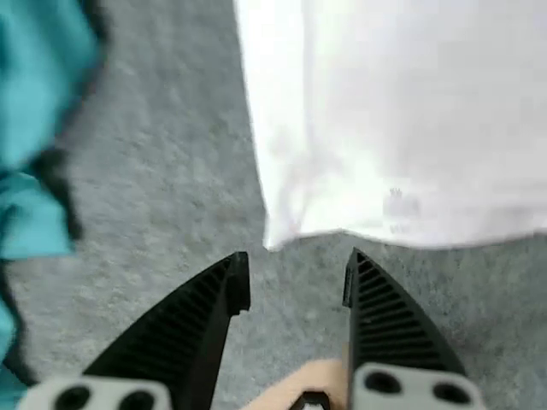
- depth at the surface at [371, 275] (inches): 4.5
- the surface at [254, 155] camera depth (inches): 7.3
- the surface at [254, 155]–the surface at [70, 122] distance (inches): 3.4
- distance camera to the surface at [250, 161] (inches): 7.4
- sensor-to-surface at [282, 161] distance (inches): 7.3
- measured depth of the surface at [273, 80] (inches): 6.8
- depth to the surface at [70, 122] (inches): 7.1
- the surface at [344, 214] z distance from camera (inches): 7.6
